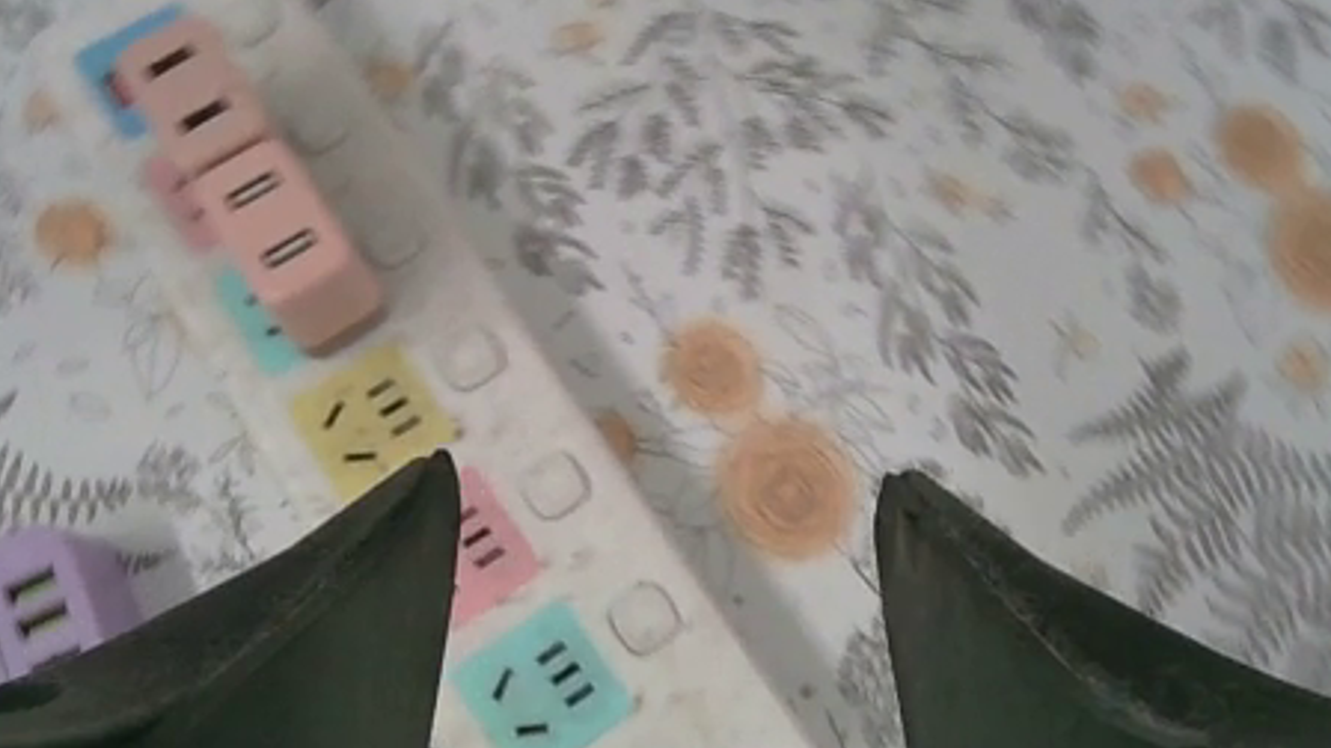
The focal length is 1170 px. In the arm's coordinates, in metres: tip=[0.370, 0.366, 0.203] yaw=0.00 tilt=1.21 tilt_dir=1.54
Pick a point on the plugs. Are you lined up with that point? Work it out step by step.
Plugs: pixel (254, 182)
Going straight down, the gripper lands at: (626, 623)
Gap right in the image ≈ -0.094 m
Gap up in the image ≈ 0.099 m
Image right, in the arm's axes = (cos(yaw), sin(yaw)) = (cos(0.00), sin(0.00)) = (1.000, 0.000)
Image up, in the arm's axes = (-sin(yaw), cos(yaw)) = (0.000, 1.000)
Move = gap right × image right + gap up × image up = -0.094 × (1.000, 0.000) + 0.099 × (0.000, 1.000) = (-0.094, 0.099) m
Target = tip + move = (0.370, 0.366) + (-0.094, 0.099) = (0.276, 0.465) m
Length of the move = √((-0.094)² + 0.099²) = 0.137 m
Lined up (within 0.02 m)? 0.137 ≥ 0.02, so no
